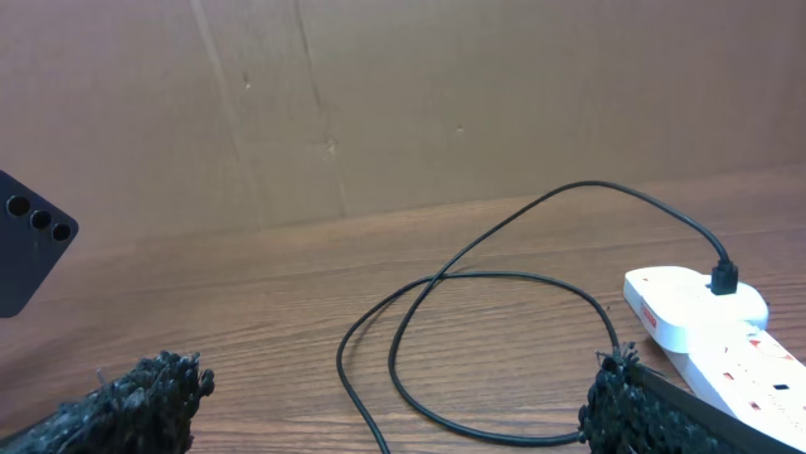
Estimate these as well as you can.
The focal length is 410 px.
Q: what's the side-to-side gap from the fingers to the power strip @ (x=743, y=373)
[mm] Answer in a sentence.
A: Centering the tool tip on the power strip @ (x=743, y=373) calls for a sideways translation of 217 mm right.
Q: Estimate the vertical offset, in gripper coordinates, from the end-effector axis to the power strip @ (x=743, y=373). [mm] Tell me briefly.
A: Move the gripper 121 mm down.
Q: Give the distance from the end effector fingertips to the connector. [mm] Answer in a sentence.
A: The separation between the fingertips and the connector measures 276 mm.
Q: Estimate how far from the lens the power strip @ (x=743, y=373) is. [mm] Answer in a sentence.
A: The picture puts the power strip @ (x=743, y=373) at a depth of 256 mm.
